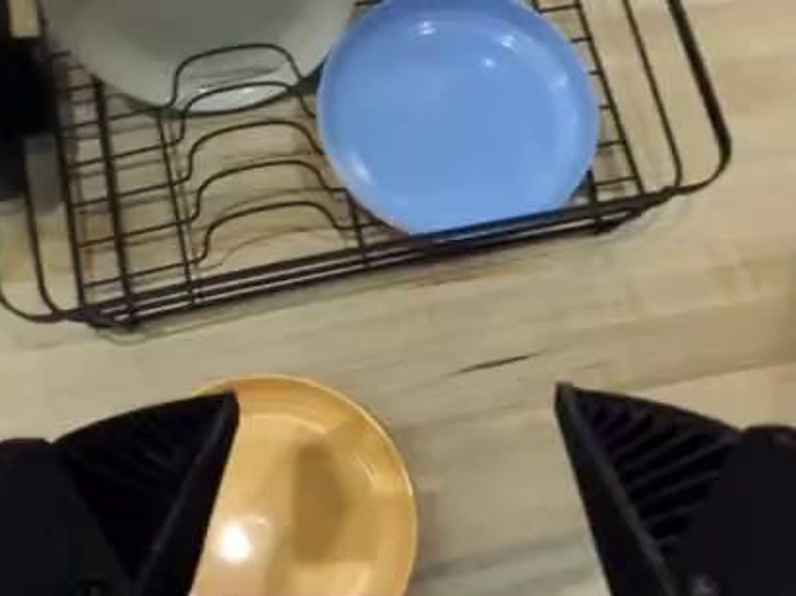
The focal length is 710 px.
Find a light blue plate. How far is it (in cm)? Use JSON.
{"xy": [458, 103], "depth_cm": 46.9}
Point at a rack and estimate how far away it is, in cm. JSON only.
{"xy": [194, 215], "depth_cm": 45.7}
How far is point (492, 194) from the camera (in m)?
0.455
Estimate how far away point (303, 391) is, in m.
0.424
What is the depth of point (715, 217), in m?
0.493
